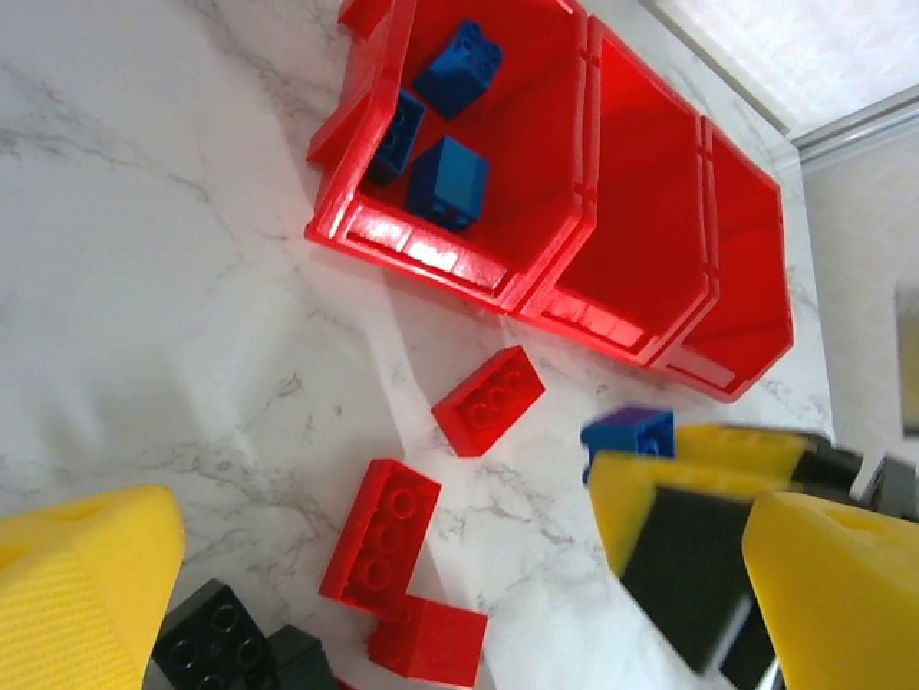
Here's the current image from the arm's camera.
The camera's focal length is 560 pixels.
(1) the red lego at pixel [493, 398] how wide
Measure in centimeters.
Solution: 3.5
(2) Measure longest side of the blue lego at pixel [461, 72]. Measure in centimeters.
Solution: 4.8
(3) Tell me how far into the scene the blue brick at pixel [391, 158] sits, measured from the camera. Measure in centimeters.
Solution: 29.0
(4) How wide is the blue lego at pixel [461, 72], for grasping purposes? Measure in centimeters.
Solution: 3.2
(5) Depth estimate for the red lego at pixel [493, 398], please. Measure in centimeters.
Solution: 30.8
